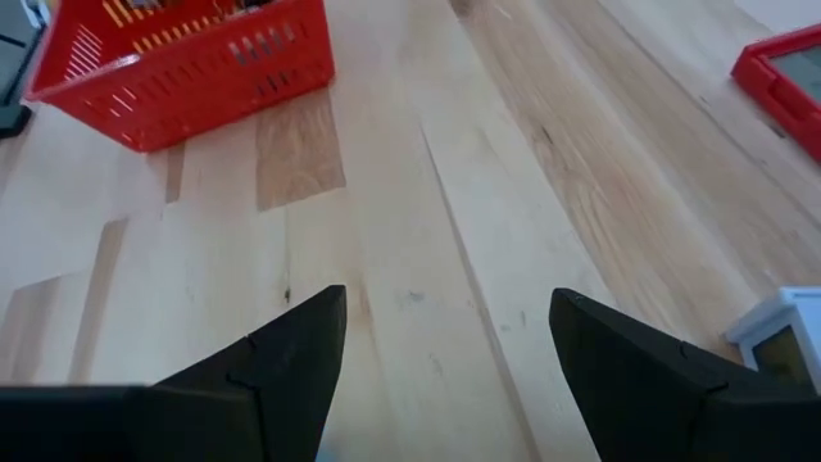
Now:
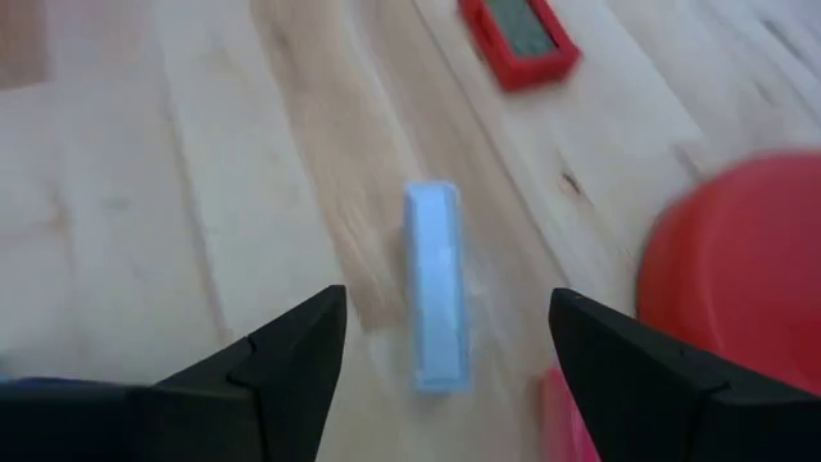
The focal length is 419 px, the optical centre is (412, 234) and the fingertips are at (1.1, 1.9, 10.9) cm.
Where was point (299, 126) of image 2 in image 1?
[577, 214]
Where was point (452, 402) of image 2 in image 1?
out of view
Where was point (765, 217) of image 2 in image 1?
out of view
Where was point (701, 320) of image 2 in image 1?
out of view
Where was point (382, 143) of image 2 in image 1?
[674, 228]
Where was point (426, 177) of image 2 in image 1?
[747, 275]
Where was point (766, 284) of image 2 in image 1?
out of view
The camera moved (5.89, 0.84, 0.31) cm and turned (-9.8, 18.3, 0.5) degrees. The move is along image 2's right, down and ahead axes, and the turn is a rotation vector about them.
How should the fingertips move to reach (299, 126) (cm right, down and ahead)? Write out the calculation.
In image 1: (577, 214)
Lens distortion: small
With the camera's turn undone = (577, 214) rotated by (9.8, -18.3, -0.5) degrees = (437, 143)
Shift in x = 437 - 299 = 138 px
Pixels from centre = 437 - 412 = 25 px
Depth = (focal length * move right - pixels from centre * move ahead) / shift = (419 * 5.89 - 25 * 0.31) / 138 = (2467.91 - 7.75) / 138 = 2460.16 / 138 = 17.8 cm
Right of the camera = (x - centre x) * depth / focal length = (299 - 412) * 17.8 / 419 = -4.8 cm
Down from the camera = (y - centre y) * depth / focal length = (126 - 234) * 17.8 / 419 = -4.6 cm
From the fingertips = (right, down, depth) - fingertips = (-4.8, -4.6, 17.8) - (1.1, 1.9, 10.9) = (-5.9, -6.5, 6.9) cm
If I closed now, would that point be between the fingertips? no
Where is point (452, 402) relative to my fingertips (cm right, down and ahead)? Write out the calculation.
In image 1: out of view, so can't triangulate
Depth by eye ~ 14.0 cm
Right of the camera = (x - centre x) * depth / focal length = (452 - 412) * 14.0 / 419 = 1.3 cm
Down from the camera = (y - centre y) * depth / focal length = (402 - 234) * 14.0 / 419 = 5.6 cm
From the fingertips = (right, down, depth) - fingertips = (1.3, 5.6, 14.0) - (1.1, 1.9, 10.9) = (0.2, 3.7, 3.1) cm
If I closed now, would that point be between the fingertips? no
